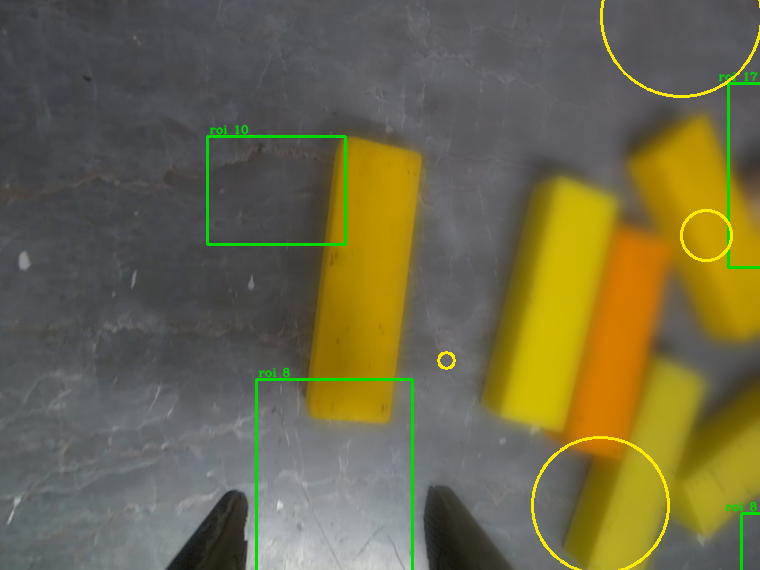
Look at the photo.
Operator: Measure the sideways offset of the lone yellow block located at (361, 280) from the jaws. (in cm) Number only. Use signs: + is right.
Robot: 0.8
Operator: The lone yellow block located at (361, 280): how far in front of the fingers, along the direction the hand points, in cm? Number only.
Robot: 5.5
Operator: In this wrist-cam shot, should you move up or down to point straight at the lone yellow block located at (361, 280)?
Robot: up
